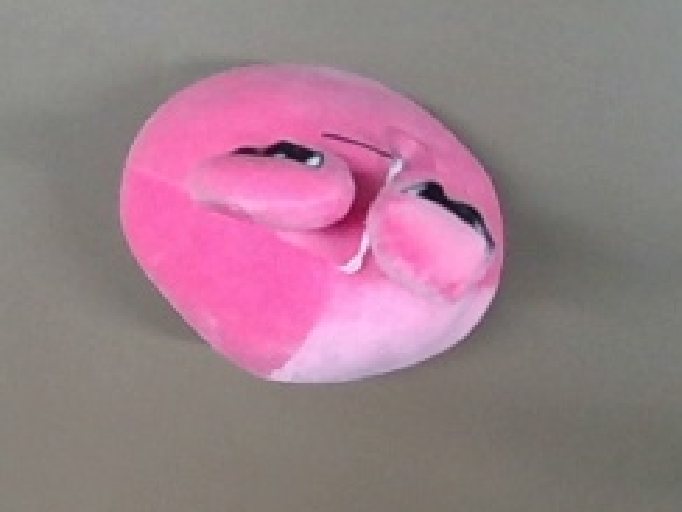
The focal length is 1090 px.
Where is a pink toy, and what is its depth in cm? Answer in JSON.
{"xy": [308, 214], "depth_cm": 40.0}
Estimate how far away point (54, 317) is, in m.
0.609
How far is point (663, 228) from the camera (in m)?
0.570
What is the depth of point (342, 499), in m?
0.627
